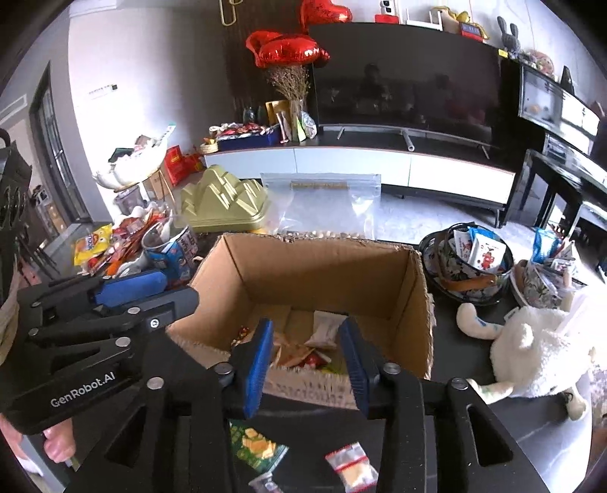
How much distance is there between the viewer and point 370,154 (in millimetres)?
1111

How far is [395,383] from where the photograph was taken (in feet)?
0.222

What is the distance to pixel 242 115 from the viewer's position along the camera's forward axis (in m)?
1.450

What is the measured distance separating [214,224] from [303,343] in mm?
270

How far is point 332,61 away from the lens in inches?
39.38

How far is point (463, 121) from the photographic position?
40.26 inches

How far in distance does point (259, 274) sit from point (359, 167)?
1068 millimetres

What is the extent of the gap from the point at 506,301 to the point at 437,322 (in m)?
0.171

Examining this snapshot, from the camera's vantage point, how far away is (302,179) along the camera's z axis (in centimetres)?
36.4

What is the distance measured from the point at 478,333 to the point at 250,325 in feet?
1.183

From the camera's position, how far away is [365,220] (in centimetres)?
39.2

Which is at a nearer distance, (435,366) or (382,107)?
(435,366)

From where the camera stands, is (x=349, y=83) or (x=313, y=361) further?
(x=349, y=83)

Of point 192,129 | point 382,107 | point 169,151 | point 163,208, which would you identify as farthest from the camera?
point 192,129

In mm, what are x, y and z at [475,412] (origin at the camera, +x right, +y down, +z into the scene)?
(54, 49, 48)

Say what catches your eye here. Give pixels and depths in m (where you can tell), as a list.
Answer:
- white plush toy (531, 353)
- clear red-trimmed packet (353, 467)
- dark counter (512, 425)
- white packet (326, 330): 0.313 m
- green cracker packet (256, 448): 0.212 m

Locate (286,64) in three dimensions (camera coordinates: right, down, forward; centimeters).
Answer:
(-11.1, -108.1, 94.4)

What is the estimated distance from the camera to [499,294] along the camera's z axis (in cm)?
31.3
